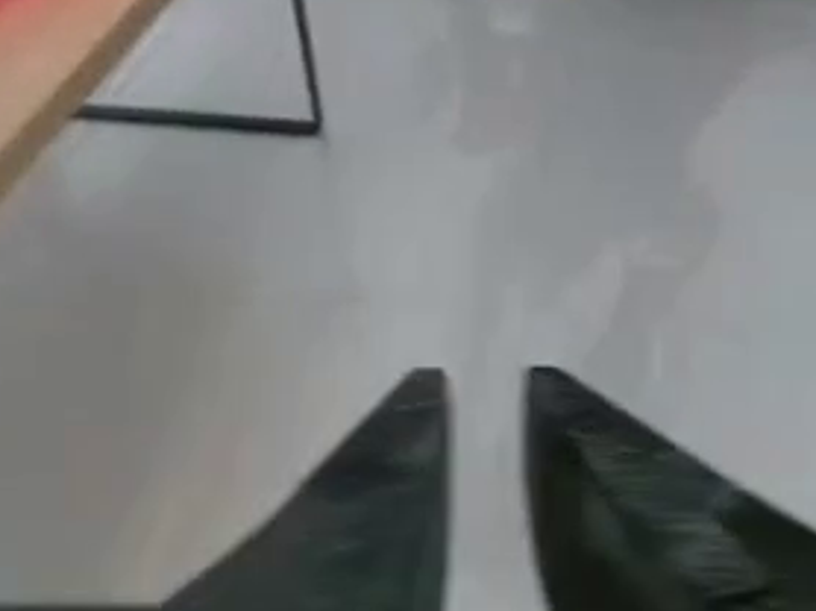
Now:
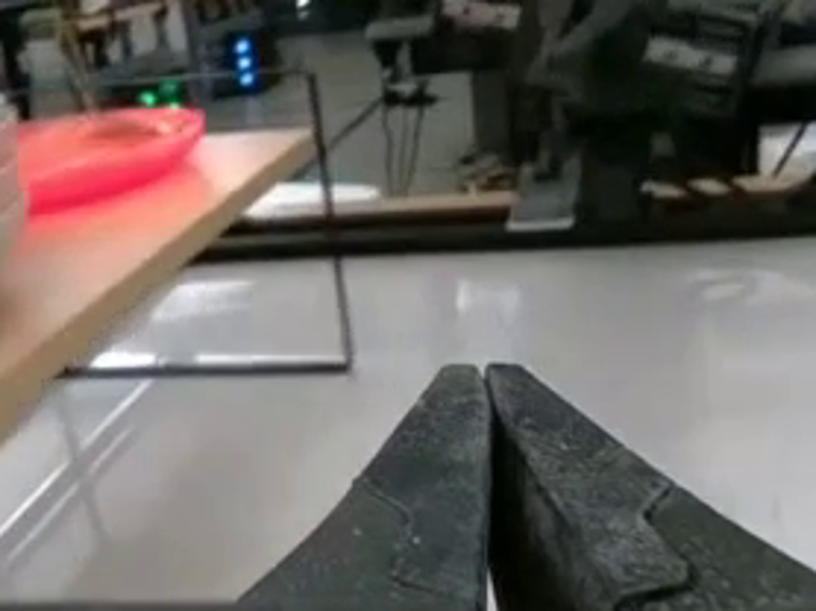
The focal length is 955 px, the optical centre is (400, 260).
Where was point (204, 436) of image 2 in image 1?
[160, 211]
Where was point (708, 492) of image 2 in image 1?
[693, 358]
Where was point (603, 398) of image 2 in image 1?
[601, 204]
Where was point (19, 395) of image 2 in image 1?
out of view
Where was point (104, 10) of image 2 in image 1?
out of view
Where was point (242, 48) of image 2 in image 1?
out of view
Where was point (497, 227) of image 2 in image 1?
out of view
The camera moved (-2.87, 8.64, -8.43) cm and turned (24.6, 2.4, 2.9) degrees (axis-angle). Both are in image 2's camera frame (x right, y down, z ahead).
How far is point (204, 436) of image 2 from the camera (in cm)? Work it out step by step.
Match in image 1: (160, 211)
Lens distortion: small
Without the rotation = (160, 211) rotated by (-24.6, -2.4, -2.9) degrees = (105, 656)
Parallax in y = 656 − 436 = 220 px
Pixels from centre = 656 − 260 = 396 px
Depth = (focal length × move down − pixels from centre × move ahead) ÷ parallax = (955 × 8.64 − 396 × (-8.43)) ÷ 220 = (8251.2 − (-3338.28)) ÷ 220 = 11589.48 ÷ 220 = 52.7 cm
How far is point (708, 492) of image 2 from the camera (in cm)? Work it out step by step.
Match in image 1: (693, 358)
Lens distortion: small
Without the rotation = (693, 358) rotated by (-24.6, -2.4, -2.9) degrees = (706, 799)
Parallax in y = 799 − 492 = 307 px
Pixels from centre = 799 − 260 = 539 px
Depth = (focal length × move down − pixels from centre × move ahead) ÷ parallax = (955 × 8.64 − 539 × (-8.43)) ÷ 307 = (8251.2 − (-4543.77)) ÷ 307 = 12794.97 ÷ 307 = 41.7 cm
